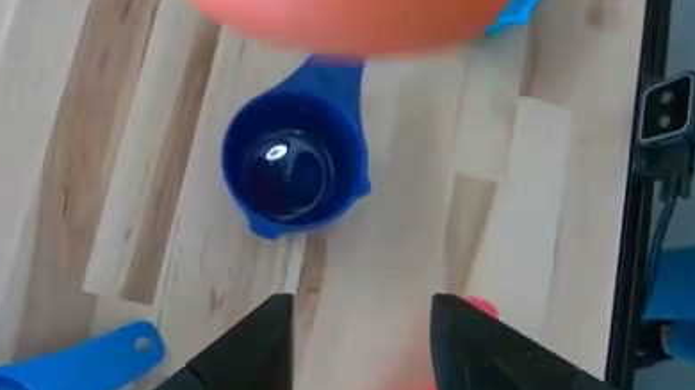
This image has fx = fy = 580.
- Find the depth of pixel (230,214). Use millimetres.
= 378
- How far are pixel (419,164) and pixel (204,102) from each other? Use millimetres.
= 155
- Relative to the camera, is pixel (209,385) farther off than pixel (204,102)? Return a boolean.
= false
- Measure how much further back pixel (376,189) is relative to pixel (277,29). Use millimetres.
= 298
- Depth to pixel (419,164), please. Use millimetres.
= 412
- From the camera, how far is pixel (619,257)? Use millimetres.
= 432
- For the log: distance between pixel (277,29) and pixel (209,385)? Use millimetres.
= 64
